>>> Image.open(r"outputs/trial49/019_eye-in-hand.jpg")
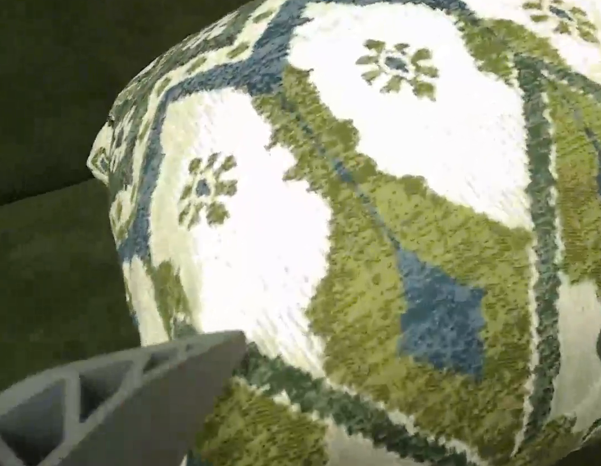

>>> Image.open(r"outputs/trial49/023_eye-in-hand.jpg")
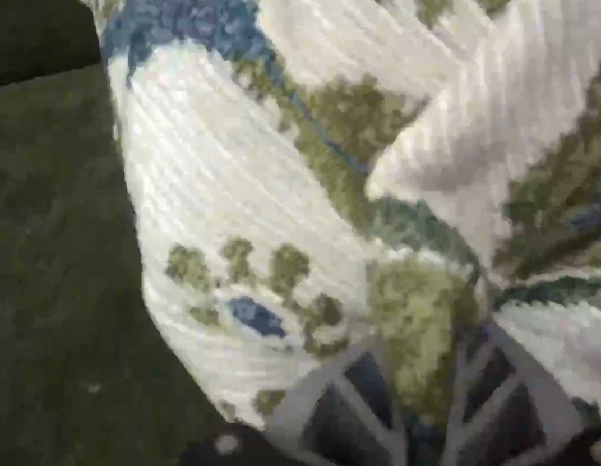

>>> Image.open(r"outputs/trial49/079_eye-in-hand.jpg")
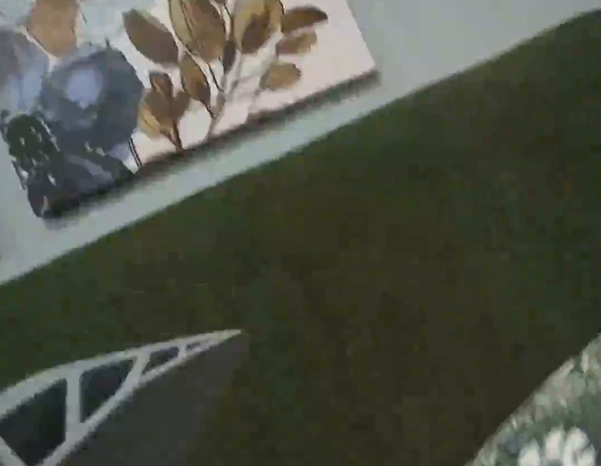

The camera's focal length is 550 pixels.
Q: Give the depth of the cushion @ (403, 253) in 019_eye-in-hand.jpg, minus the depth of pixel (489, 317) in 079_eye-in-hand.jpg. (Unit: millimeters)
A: -339 millimetres
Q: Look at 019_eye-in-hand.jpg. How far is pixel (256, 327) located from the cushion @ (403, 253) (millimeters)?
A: 47 millimetres
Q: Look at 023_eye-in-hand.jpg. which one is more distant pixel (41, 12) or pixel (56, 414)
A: pixel (41, 12)
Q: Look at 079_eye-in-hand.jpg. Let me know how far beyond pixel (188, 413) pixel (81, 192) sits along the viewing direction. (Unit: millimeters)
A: 819 millimetres
